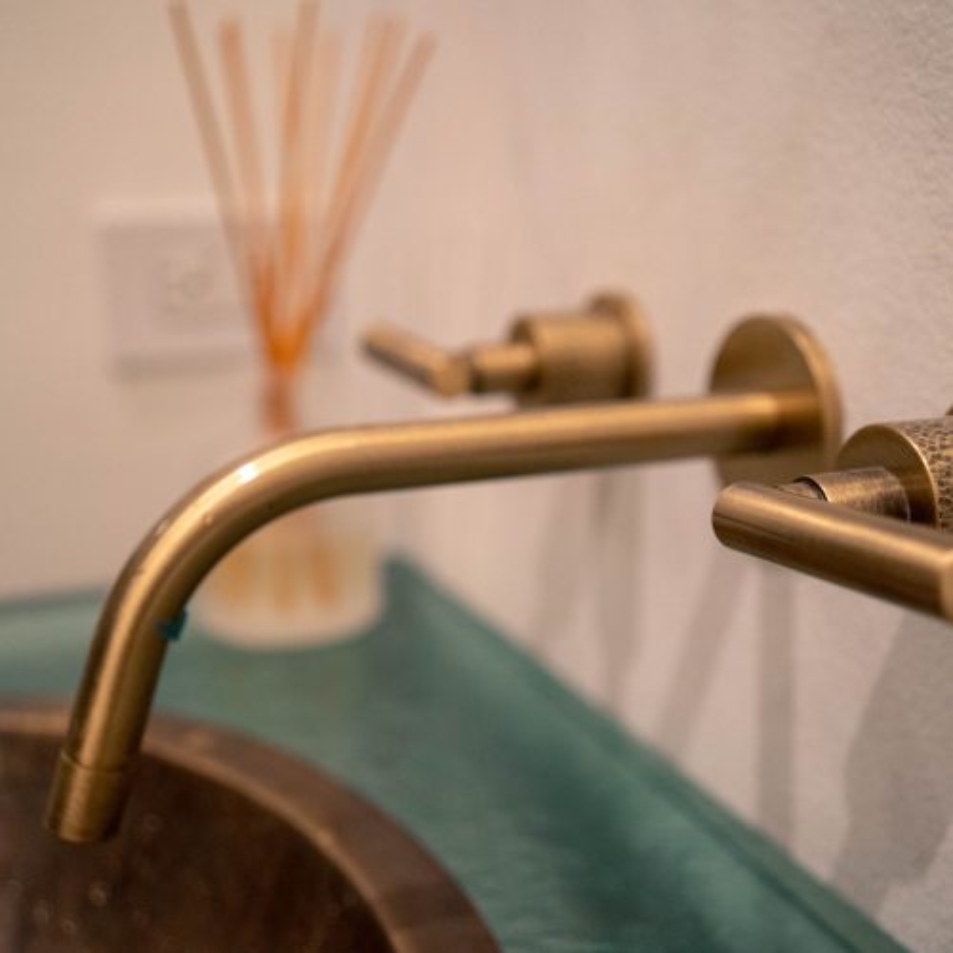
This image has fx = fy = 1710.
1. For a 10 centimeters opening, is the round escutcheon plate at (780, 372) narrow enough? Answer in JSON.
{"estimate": true}
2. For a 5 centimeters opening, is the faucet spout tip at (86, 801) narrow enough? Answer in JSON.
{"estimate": true}
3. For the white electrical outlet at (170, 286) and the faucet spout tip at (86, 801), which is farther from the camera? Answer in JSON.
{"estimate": "white electrical outlet"}
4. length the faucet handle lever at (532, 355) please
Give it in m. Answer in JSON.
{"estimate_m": 0.096}
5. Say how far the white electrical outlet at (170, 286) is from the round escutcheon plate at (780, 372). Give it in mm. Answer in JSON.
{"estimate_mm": 361}
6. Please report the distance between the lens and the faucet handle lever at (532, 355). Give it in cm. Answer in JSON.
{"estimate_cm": 58.2}
